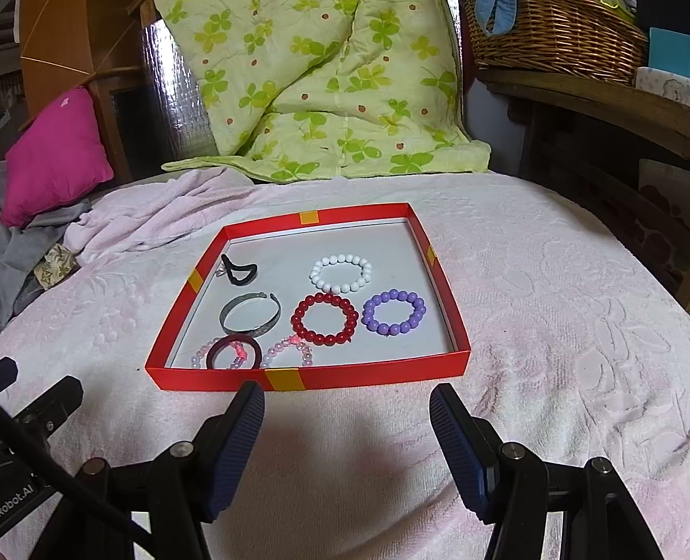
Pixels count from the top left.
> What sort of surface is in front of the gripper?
It is a soft, bed-like surface covered with a pale pink, towel-like cloth.
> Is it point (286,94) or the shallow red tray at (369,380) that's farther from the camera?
Point (286,94)
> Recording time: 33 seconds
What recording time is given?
33 seconds
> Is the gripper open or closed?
It is open.
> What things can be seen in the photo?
Bracelets, shallow box, cushion, patterned green fabric, wicker basket
